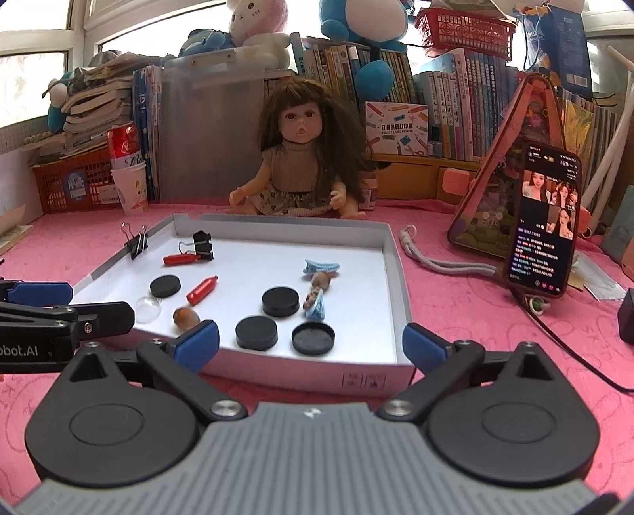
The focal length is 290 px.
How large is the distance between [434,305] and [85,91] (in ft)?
2.542

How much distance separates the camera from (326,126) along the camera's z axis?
1.414ft

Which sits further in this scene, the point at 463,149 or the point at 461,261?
the point at 463,149

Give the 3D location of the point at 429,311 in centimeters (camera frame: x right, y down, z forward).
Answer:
(11.1, 5.6, 26.1)

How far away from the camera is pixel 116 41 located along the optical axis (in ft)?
1.986

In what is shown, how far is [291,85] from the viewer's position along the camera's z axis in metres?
0.390

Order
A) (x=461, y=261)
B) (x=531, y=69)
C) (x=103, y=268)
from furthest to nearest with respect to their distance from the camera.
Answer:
1. (x=531, y=69)
2. (x=461, y=261)
3. (x=103, y=268)

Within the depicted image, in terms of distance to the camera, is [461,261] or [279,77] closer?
[461,261]

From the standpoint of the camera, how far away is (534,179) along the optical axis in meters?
0.255

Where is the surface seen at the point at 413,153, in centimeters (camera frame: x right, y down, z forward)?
(18.8, -18.3, 50.8)

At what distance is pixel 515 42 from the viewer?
0.439 metres

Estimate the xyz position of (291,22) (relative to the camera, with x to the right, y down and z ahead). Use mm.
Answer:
(-48, -513, 514)

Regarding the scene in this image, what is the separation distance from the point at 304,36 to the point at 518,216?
19.92 inches

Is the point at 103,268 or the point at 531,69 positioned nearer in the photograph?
the point at 103,268

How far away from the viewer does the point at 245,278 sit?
310 millimetres

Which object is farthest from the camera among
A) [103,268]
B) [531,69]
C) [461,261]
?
[531,69]

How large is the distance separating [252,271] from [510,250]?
0.939ft

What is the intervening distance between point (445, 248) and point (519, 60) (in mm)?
528

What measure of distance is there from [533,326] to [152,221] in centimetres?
58.5

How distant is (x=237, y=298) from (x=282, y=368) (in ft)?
0.401

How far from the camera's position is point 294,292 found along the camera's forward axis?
0.890 ft

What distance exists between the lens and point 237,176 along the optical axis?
0.546 m

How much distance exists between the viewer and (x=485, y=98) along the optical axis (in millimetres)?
463
